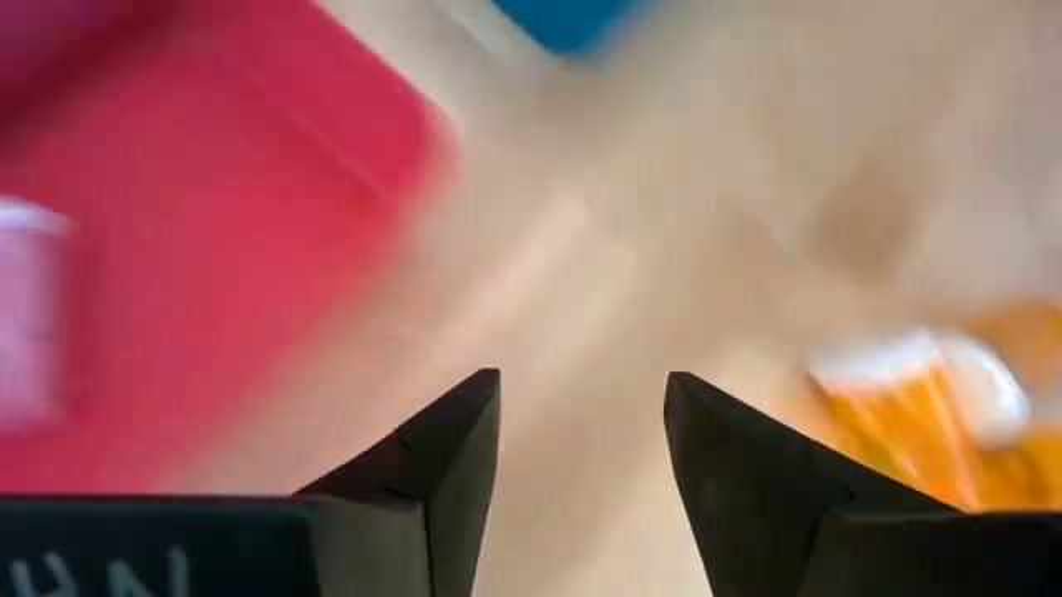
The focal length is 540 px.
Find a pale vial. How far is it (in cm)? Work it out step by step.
Location: (20, 307)
Edges: (35, 204), (35, 427)
Apparent size = 427 − 204 = 223 px
Physical size ≈ 6.6 cm
Distance from the camera = focal length × physical size ÷ apparent size = 540 × 6.6 ÷ 223 = 16.0 cm
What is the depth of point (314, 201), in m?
0.187
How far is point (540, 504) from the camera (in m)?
0.192
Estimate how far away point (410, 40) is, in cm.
20.7
